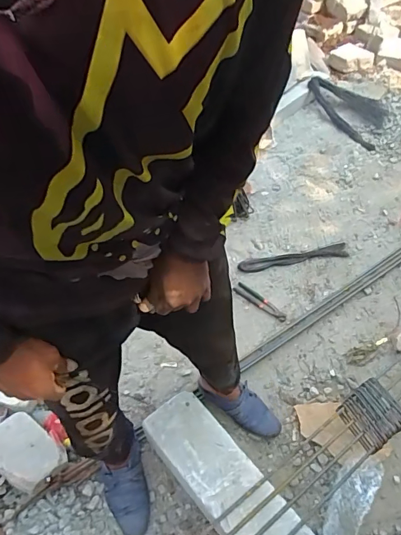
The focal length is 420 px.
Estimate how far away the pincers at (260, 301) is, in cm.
153.0
